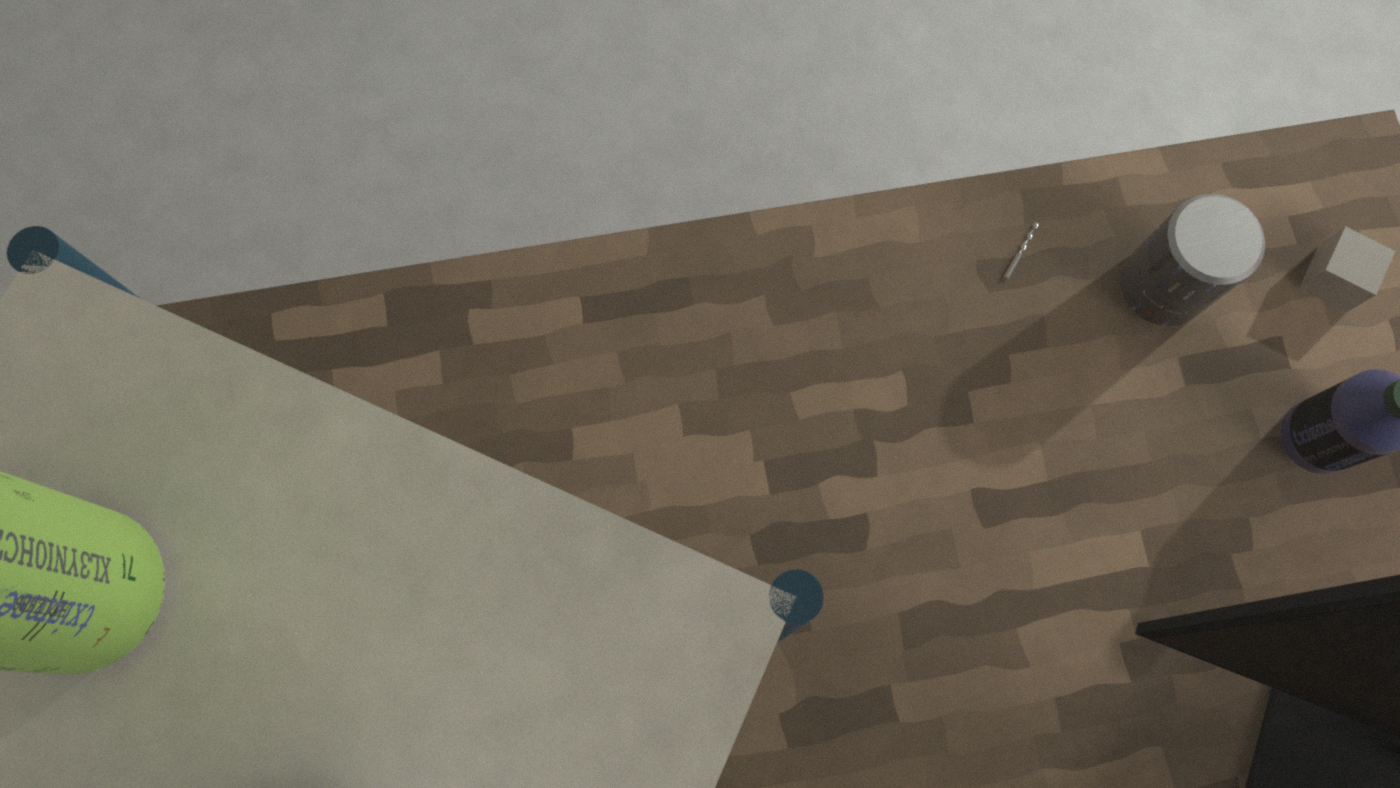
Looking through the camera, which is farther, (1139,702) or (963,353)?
(963,353)

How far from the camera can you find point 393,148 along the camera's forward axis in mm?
1881

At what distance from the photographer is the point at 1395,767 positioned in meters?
0.90

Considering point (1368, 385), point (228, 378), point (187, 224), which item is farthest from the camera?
point (187, 224)

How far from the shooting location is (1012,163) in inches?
74.42

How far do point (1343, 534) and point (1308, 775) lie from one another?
0.19 meters

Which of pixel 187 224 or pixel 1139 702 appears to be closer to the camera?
pixel 1139 702

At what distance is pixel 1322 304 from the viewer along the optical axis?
3.302 ft

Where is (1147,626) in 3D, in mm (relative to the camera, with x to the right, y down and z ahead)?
(299, 156, 797)

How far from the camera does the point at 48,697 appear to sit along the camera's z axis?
0.38 meters

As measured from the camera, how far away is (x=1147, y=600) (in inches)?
37.05

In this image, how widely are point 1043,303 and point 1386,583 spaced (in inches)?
19.79

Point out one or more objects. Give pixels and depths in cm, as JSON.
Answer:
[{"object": "block", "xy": [1347, 269], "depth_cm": 96.8}]

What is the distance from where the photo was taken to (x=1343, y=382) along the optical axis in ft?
2.96

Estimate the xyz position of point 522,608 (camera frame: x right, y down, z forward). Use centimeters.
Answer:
(-5.8, 7.0, 38.8)

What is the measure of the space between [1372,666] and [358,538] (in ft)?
1.81

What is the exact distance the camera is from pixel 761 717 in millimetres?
914

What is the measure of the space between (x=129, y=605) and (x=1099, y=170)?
35.03 inches
